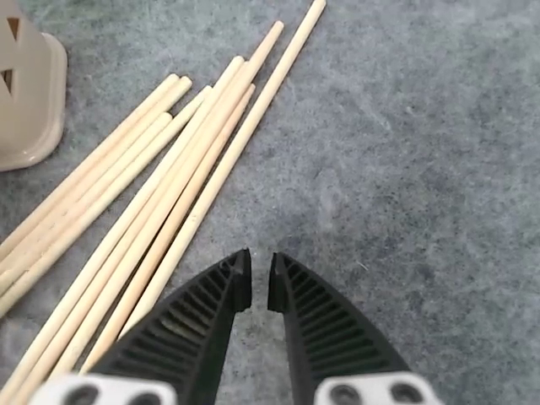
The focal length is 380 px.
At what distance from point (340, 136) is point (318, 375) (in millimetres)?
101

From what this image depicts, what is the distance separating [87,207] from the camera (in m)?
0.160

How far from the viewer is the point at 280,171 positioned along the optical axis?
15.6cm

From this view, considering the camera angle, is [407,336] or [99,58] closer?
[407,336]

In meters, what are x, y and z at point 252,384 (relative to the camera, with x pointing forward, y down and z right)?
(0.137, 0.066, -0.005)

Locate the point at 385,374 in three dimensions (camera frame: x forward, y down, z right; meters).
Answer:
(0.078, 0.035, 0.024)

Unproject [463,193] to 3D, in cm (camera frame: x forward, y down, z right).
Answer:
(14.4, -0.2, 7.4)

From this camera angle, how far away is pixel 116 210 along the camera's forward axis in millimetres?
161

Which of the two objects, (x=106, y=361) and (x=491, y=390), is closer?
(x=106, y=361)

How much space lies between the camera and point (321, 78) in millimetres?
165

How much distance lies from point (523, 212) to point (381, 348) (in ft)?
0.297

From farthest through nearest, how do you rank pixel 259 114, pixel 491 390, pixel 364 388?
1. pixel 259 114
2. pixel 491 390
3. pixel 364 388

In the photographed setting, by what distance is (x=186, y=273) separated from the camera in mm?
150

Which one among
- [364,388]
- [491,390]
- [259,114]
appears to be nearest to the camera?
[364,388]

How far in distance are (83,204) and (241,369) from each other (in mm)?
92

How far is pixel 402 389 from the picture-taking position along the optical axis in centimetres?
7.4

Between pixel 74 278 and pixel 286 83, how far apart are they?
0.119m

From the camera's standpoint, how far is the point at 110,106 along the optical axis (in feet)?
0.575

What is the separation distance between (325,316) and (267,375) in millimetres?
52

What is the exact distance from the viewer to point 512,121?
0.487ft

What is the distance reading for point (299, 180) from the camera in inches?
6.07

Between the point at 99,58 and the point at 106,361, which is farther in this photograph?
the point at 99,58

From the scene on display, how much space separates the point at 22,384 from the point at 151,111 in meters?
0.117
